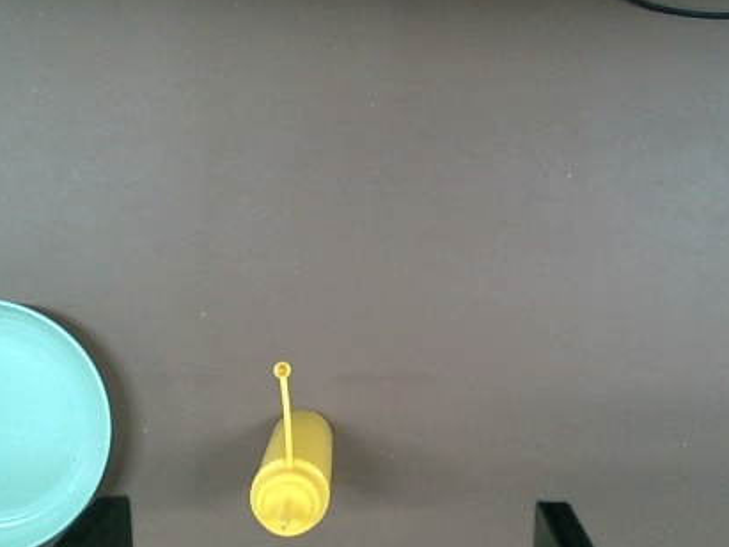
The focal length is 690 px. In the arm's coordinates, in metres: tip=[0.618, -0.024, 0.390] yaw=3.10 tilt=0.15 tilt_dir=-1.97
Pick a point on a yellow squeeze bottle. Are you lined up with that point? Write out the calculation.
Yellow squeeze bottle: at (291, 492)
Going straight down, the gripper lands at: (340, 353)
Gap right in the picture ≈ -0.030 m
Gap up in the picture ≈ -0.066 m
Picture right, in the arm's axes = (cos(yaw), sin(yaw)) = (cos(3.10), sin(3.10)) = (-0.999, 0.042)
Picture up, in the arm's axes = (-sin(yaw), cos(yaw)) = (-0.042, -0.999)
Move = gap right * picture right + gap up * picture up = -0.030 * (-0.999, 0.042) + (-0.066) * (-0.042, -0.999) = (0.033, 0.065) m
New position = tip + move = (0.618, -0.024) + (0.033, 0.065) = (0.651, 0.041) m
Length of the move = sqrt(0.033^2 + 0.065^2) = 0.073 m
Lined up (within 0.02 m)? 0.073 >= 0.02, so no
